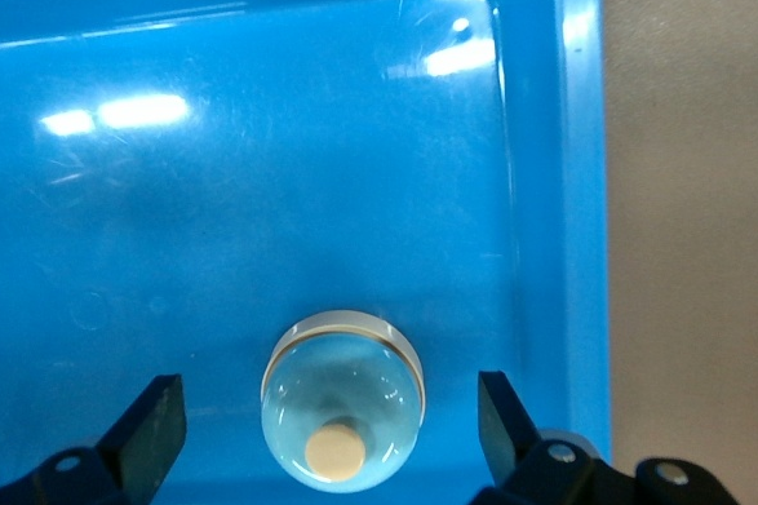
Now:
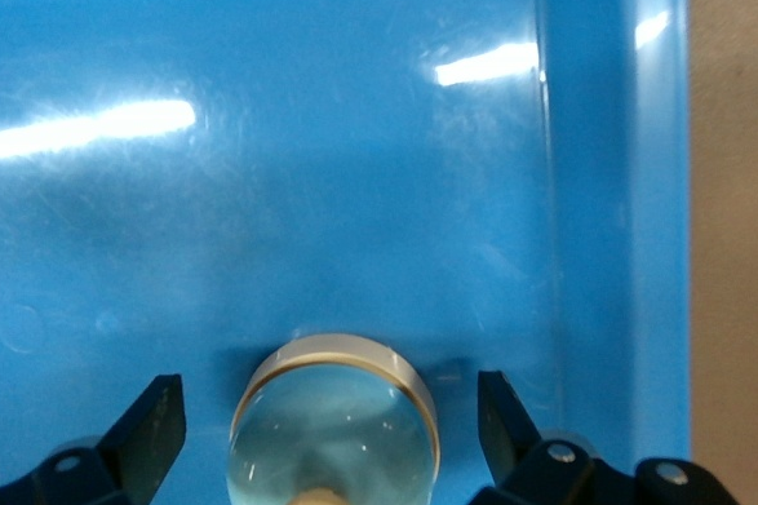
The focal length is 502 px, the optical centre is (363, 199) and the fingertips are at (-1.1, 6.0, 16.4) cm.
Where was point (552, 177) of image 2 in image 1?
[510, 187]
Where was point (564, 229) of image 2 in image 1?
[520, 226]
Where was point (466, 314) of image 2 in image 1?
[446, 292]
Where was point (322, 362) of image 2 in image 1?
[330, 332]
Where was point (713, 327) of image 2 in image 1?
[636, 300]
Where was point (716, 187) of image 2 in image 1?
[638, 192]
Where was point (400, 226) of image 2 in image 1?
[392, 224]
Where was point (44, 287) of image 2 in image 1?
[107, 275]
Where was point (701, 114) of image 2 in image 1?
[626, 135]
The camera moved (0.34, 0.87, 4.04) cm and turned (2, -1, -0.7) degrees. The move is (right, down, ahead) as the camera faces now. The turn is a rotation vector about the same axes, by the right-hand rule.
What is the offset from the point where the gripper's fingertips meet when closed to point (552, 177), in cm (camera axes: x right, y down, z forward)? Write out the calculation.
Match in image 1: (510, 187)
Lens distortion: small
With the camera's turn undone = (510, 187) rotated by (-2, 1, 0.7) degrees = (520, 206)
Parallax in x = 520 − 552 = -32 px
Pixels from centre = 520 − 363 = 157 px
Depth = (focal length × move right − pixels from centre × move ahead) / parallax = (502 × 0.34 − 157 × 4.04) / (-32) = (170.68 − 634.28) / (-32) = -463.6 / (-32) = 14.5 cm
Right of the camera = (x − centre x) × depth / focal length = (552 − 363) × 14.5 / 502 = 5.5 cm
Down from the camera = (y − centre y) × depth / focal length = (177 − 199) × 14.5 / 502 = -0.6 cm
From the fingertips = (right, down, depth) − fingertips = (5.5, -0.6, 14.5) − (-1.1, 6.0, 16.4) = (6.6, -6.6, -1.9) cm
Would the fingertips close on that exact spot? no
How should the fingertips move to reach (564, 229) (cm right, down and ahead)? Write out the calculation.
Match in image 1: (520, 226)
Lens distortion: small
With the camera's turn undone = (520, 226) rotated by (-2, 1, 0.7) degrees = (530, 246)
Parallax in x = 530 − 564 = -34 px
Pixels from centre = 530 − 363 = 167 px
Depth = (focal length × move right − pixels from centre × move ahead) / parallax = (502 × 0.34 − 167 × 4.04) / (-34) = (170.68 − 674.68) / (-34) = -504 / (-34) = 14.8 cm
Right of the camera = (x − centre x) × depth / focal length = (564 − 363) × 14.8 / 502 = 5.9 cm
Down from the camera = (y − centre y) × depth / focal length = (229 − 199) × 14.8 / 502 = 0.9 cm
From the fingertips = (right, down, depth) − fingertips = (5.9, 0.9, 14.8) − (-1.1, 6.0, 16.4) = (7.0, -5.1, -1.6) cm
Would the fingertips close on that exact spot? no
